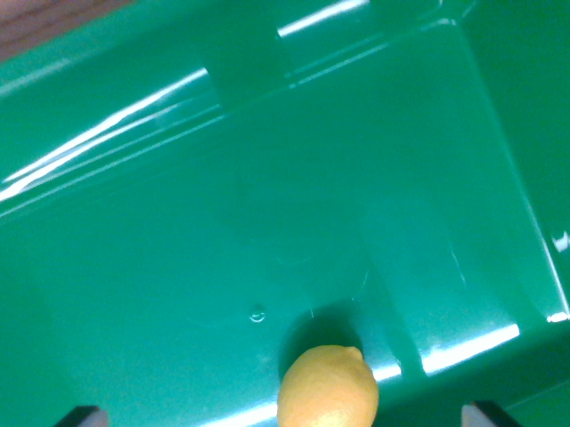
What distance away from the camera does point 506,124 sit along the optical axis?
307 millimetres

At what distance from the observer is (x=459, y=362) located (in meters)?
0.333

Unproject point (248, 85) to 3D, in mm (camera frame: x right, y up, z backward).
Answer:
(-21, 71, -288)

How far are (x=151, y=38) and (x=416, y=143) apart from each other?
0.174 meters

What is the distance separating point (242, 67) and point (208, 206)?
0.091 m

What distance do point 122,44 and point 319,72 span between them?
142mm

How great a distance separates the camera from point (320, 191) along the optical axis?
317 mm

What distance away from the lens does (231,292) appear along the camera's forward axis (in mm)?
325

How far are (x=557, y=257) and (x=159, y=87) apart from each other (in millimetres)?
240

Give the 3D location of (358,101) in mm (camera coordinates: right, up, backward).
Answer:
(39, 67, -310)

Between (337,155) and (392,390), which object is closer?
(337,155)

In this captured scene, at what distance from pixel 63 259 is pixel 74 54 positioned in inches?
6.64

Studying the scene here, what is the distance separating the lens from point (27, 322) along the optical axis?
1.071 feet

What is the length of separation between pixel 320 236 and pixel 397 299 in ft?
0.199

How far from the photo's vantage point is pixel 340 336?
330mm

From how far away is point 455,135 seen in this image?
0.315m

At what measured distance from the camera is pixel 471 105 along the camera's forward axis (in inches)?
12.29

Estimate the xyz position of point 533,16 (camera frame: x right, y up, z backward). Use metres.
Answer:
(0.111, 0.092, -0.249)

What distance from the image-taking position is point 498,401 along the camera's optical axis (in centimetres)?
33.5
